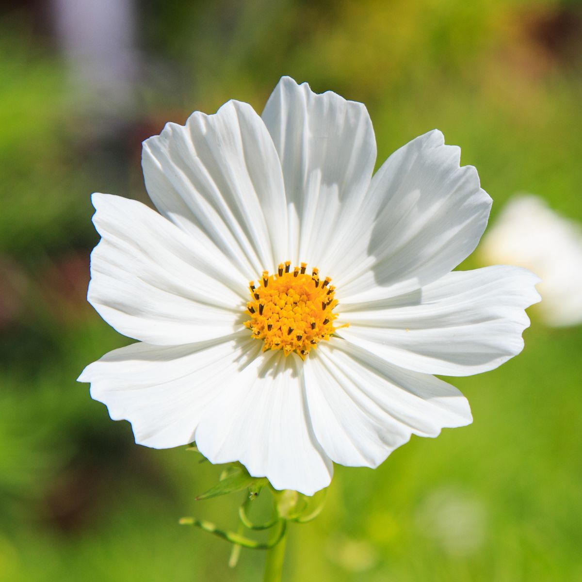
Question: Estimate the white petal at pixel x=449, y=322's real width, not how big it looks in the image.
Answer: 1.6 cm

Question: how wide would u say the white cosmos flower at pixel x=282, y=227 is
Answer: 7.4 cm

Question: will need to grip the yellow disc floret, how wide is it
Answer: 1.5 cm

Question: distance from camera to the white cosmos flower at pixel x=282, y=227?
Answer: 18.3 cm

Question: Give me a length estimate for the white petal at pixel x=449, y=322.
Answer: 3.2 cm

